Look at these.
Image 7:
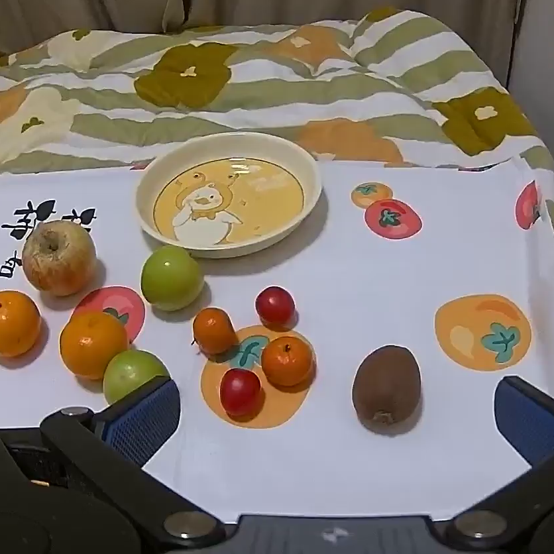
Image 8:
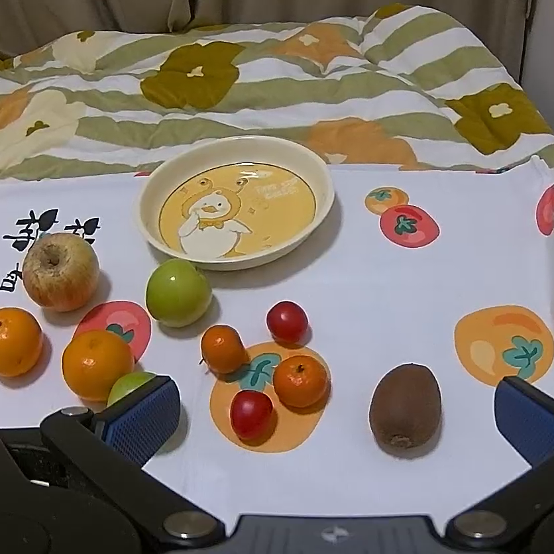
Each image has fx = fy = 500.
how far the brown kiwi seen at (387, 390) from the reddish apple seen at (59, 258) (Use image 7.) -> The distance is about 29.9 centimeters.
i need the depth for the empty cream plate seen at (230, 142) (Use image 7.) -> I'd say 56.3 centimeters.
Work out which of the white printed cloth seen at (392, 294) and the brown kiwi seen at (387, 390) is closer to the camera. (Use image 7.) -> The nearer one is the brown kiwi.
